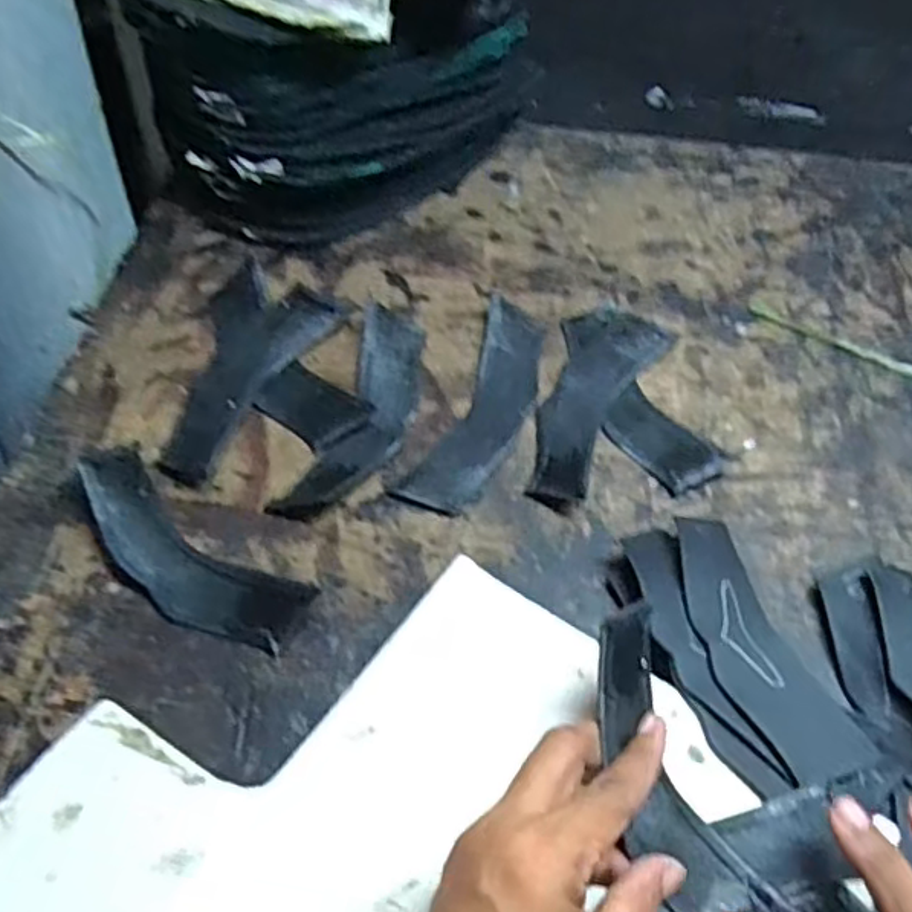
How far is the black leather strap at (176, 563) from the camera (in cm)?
39.5
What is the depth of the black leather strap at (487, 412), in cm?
46.2
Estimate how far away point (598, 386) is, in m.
0.47
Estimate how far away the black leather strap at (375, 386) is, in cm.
45.3
